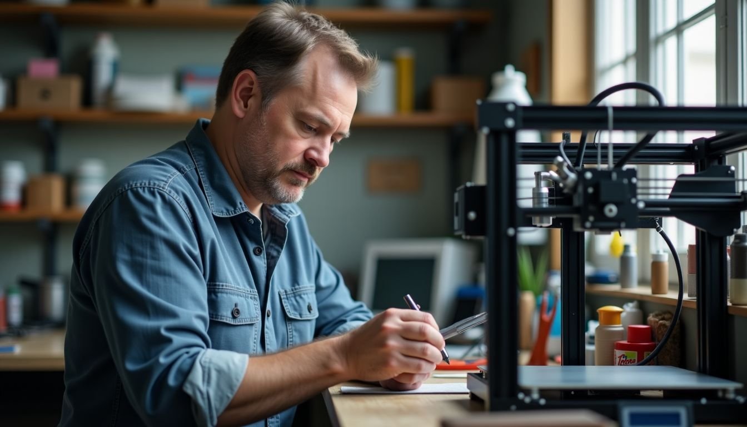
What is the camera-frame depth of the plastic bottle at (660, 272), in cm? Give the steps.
Opposite edges: (659, 250), (659, 294)
Real size across the view ≈ 9.2 cm
Apparent size = 294 − 250 = 44 px
Focal length ≈ 730 px
Distance = focal length × real size / apparent size = 730 × 9.2 / 44 = 152.6 cm
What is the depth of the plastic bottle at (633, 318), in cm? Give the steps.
Opposite edges: (625, 303), (625, 338)
Real size across the view ≈ 7.4 cm
Apparent size = 338 − 303 = 35 px
Distance = focal length × real size / apparent size = 730 × 7.4 / 35 = 154.3 cm
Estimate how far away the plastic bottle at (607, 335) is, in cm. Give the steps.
Opposite edges: (610, 305), (609, 365)
Real size across the view ≈ 11.3 cm
Apparent size = √((610 − 609)² + (365 − 305)²) = 60 px
Distance = focal length × real size / apparent size = 730 × 11.3 / 60 = 137.5 cm
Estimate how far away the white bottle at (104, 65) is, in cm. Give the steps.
Opposite edges: (104, 31), (104, 107)
Real size across the view ≈ 31.4 cm
Apparent size = 107 − 31 = 76 px
Distance = focal length × real size / apparent size = 730 × 31.4 / 76 = 301.6 cm
